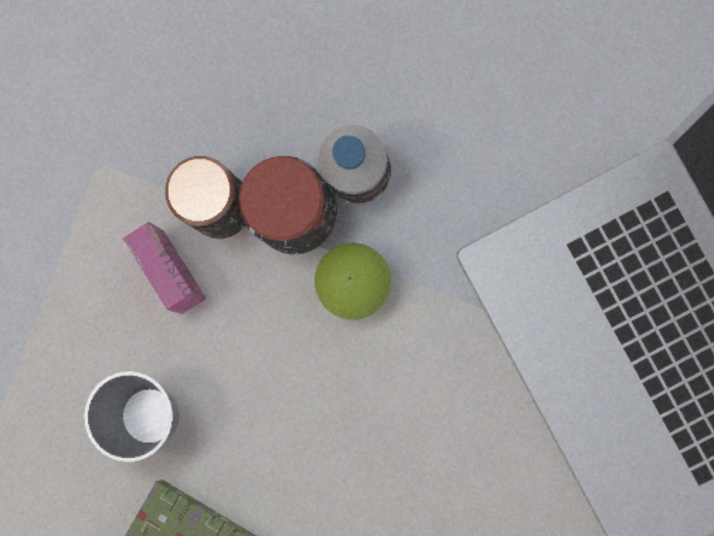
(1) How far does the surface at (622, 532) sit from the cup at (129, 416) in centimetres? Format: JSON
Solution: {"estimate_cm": 50}
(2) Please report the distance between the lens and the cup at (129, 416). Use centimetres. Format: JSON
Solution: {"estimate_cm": 155}
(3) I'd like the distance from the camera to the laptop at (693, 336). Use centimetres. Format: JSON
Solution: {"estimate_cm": 150}
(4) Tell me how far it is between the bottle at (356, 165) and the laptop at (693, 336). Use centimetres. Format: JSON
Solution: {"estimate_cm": 37}
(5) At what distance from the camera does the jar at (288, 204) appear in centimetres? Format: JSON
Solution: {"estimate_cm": 144}
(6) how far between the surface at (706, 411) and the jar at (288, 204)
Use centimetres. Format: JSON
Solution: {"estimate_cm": 45}
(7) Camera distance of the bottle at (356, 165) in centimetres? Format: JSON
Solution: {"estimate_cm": 142}
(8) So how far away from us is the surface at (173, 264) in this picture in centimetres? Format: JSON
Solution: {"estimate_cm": 149}
